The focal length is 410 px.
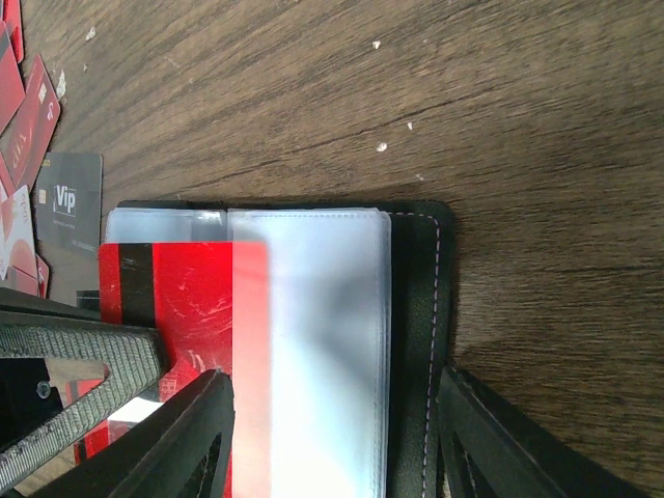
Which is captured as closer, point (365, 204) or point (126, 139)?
point (365, 204)

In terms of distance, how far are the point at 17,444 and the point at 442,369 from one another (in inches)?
4.73

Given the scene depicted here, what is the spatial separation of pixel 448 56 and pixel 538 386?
7.8 cm

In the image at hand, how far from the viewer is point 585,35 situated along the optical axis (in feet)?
0.26

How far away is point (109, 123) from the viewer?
0.636ft

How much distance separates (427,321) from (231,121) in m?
0.10

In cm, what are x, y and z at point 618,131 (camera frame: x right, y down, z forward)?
(5.5, -2.2, 7.6)

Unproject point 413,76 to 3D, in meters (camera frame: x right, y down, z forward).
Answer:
(0.021, -0.043, 0.101)

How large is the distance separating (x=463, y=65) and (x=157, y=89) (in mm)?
130

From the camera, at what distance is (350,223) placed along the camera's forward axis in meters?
0.10

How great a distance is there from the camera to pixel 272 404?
0.12m

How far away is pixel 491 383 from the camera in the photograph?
9.2 cm

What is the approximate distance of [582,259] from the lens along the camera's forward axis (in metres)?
0.08

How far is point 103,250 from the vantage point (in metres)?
0.13

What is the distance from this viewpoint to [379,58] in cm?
10.6

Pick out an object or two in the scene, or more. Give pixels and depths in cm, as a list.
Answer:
- black cover [417,311]: 9.6 cm
- thin black card [68,202]: 22.3 cm

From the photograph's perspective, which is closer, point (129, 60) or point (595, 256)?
point (595, 256)
